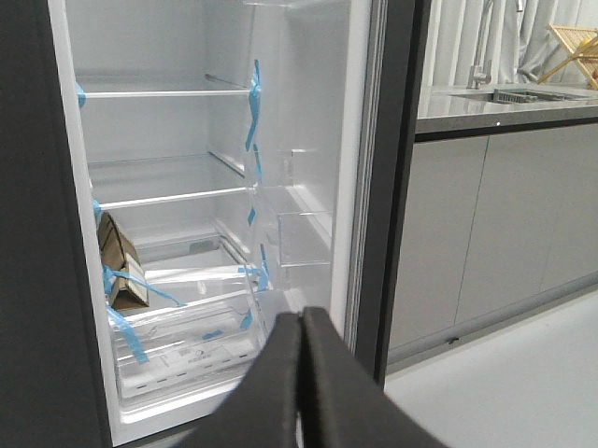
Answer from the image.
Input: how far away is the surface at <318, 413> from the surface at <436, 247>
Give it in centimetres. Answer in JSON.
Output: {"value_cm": 147}
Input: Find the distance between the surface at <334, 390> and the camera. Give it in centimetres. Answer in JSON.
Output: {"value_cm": 8}
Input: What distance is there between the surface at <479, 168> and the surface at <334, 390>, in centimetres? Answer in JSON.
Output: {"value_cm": 151}
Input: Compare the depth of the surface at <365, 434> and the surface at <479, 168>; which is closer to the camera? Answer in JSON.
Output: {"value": "surface at <365, 434>"}
